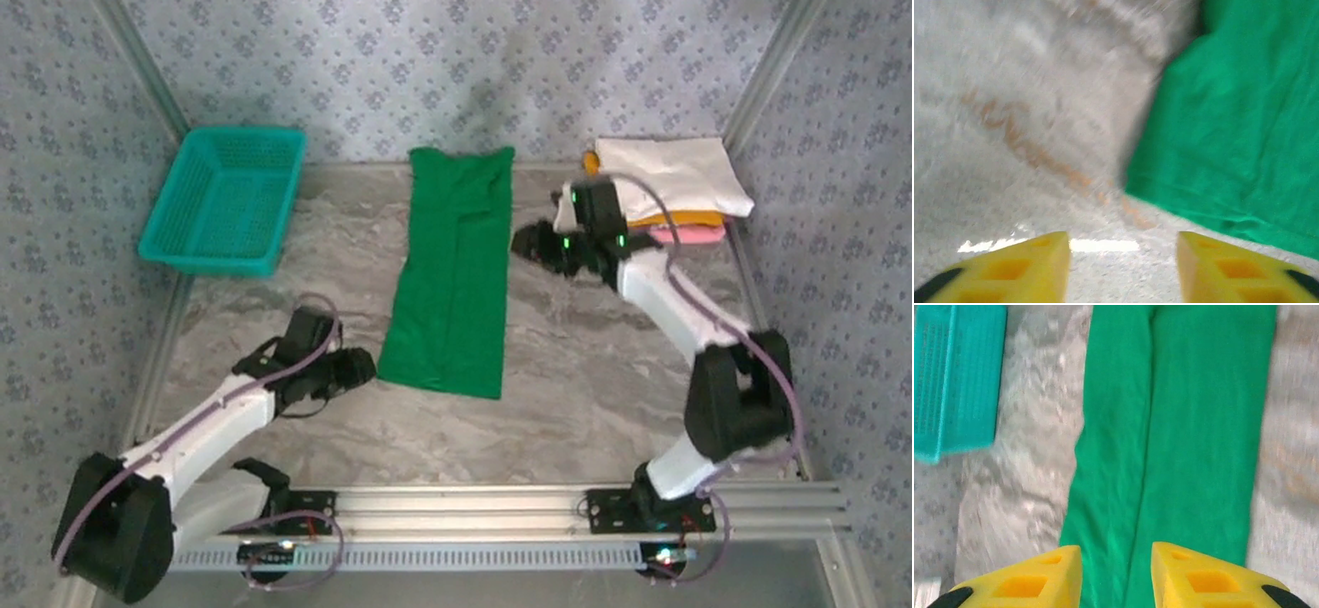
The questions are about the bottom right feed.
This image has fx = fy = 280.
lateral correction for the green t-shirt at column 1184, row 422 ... right
